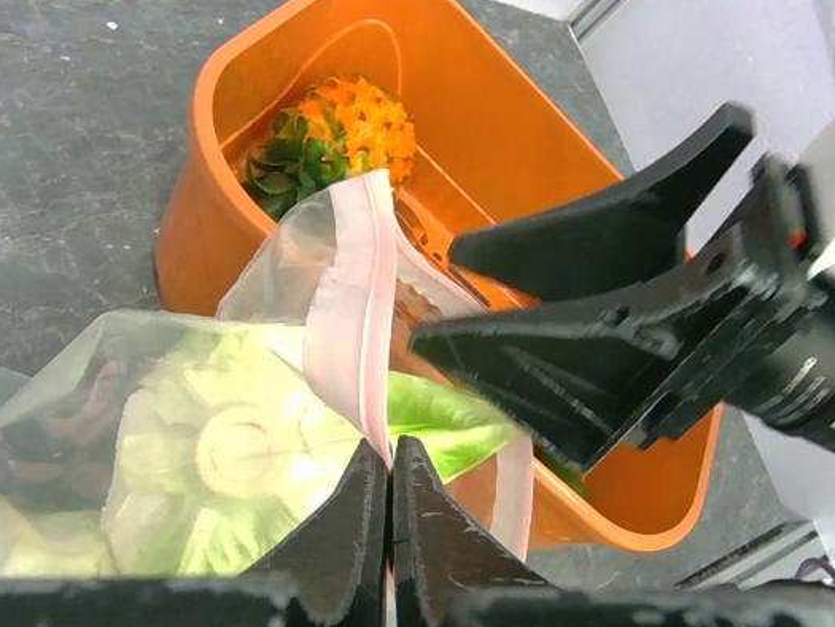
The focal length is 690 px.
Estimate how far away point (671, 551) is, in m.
0.653
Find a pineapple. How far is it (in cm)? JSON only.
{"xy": [345, 131], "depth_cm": 45.0}
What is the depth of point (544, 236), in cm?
27.4
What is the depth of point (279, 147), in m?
0.463
